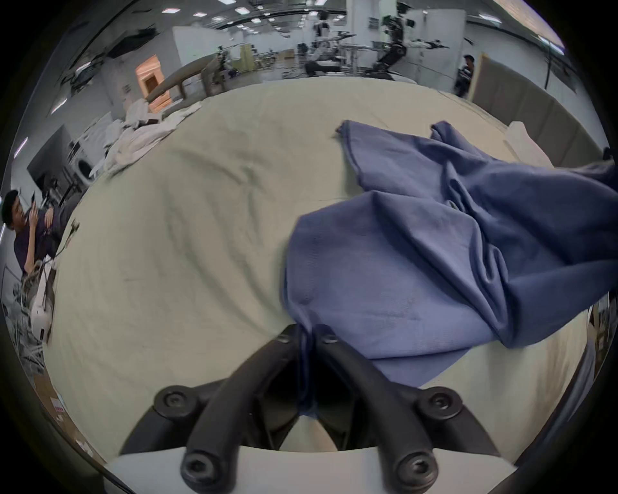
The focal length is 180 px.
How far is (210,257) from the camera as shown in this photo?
0.454ft

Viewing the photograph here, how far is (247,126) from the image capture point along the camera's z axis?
266 millimetres

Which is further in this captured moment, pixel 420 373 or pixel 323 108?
pixel 323 108

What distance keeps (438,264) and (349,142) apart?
0.561 feet

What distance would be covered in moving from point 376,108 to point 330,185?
280 millimetres

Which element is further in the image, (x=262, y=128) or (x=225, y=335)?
(x=262, y=128)

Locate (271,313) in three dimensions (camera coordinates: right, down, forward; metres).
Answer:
(-0.025, 0.044, 0.114)

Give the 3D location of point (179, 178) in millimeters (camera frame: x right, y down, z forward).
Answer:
(-184, -99, 205)

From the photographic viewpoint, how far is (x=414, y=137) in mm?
188

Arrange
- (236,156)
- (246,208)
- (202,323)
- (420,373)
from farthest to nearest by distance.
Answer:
(236,156)
(246,208)
(202,323)
(420,373)

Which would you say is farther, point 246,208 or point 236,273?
point 246,208

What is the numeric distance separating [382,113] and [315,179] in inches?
10.15

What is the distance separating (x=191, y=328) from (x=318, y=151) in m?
0.222

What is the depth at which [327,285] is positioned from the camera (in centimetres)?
11.7

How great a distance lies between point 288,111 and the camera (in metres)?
0.288

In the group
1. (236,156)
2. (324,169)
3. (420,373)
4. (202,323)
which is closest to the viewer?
(420,373)

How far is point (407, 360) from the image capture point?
9.3cm

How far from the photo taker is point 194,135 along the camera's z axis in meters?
0.290

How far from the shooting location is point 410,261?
123 millimetres

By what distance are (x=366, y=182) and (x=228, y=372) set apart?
18.9 cm

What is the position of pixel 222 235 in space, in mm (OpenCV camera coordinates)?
(-75, -10, 148)

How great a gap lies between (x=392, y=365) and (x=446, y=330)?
0.148 ft

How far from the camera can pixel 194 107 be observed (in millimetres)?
460
